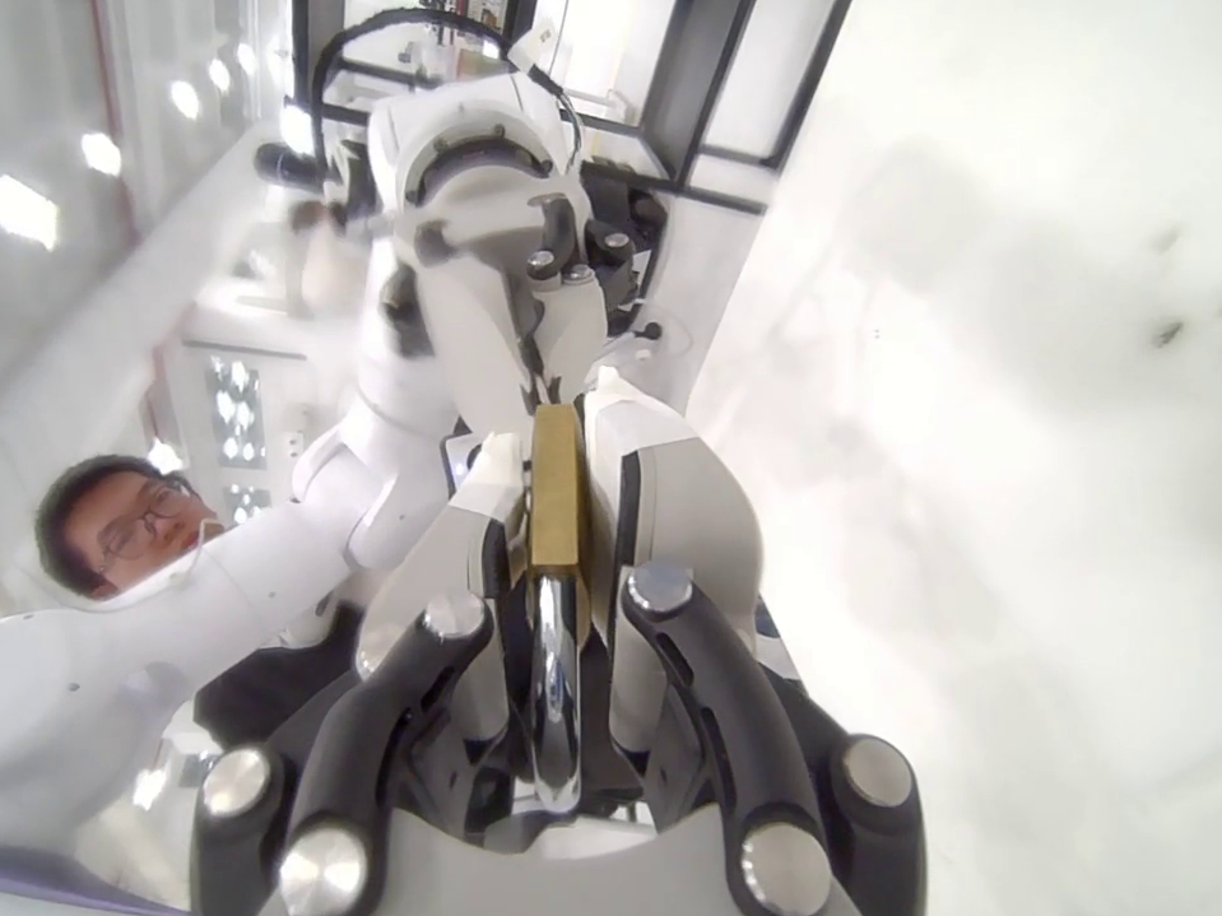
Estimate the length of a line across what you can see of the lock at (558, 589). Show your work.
True size ≈ 6.8 cm
Edge pixels: (558, 404), (558, 813)
Size in pixels = 813 - 404 = 409 px
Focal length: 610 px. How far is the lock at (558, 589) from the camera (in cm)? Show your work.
Distance = focal length * true size / size in pixels = 610 * 6.8 / 409 = 10.1 cm
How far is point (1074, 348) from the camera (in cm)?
22.5
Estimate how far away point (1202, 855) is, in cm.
17.0
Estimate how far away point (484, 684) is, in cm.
8.3
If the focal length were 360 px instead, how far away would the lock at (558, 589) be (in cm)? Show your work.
Distance = focal length * true size / size in pixels = 360 * 6.8 / 409 = 6.0 cm
